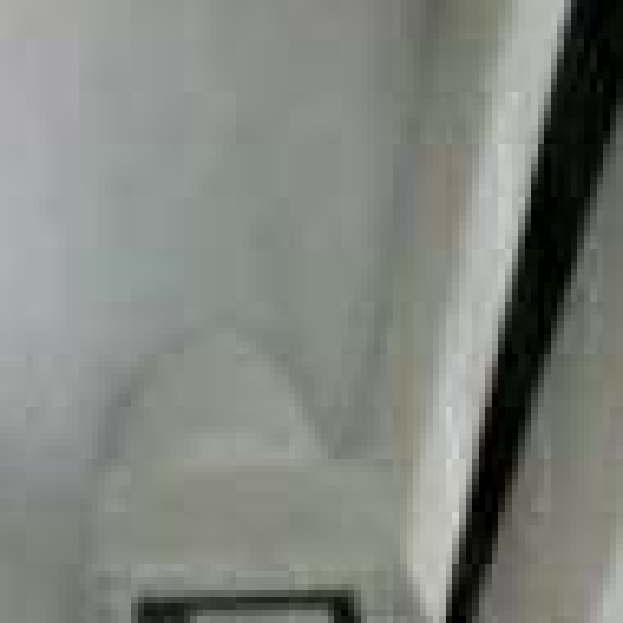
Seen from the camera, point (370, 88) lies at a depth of 14.8 centimetres.
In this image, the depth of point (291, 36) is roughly 14.6 centimetres.
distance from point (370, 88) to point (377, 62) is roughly 0.2 centimetres
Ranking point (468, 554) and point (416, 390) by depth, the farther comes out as point (468, 554).
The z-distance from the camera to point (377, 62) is 14.8 centimetres.
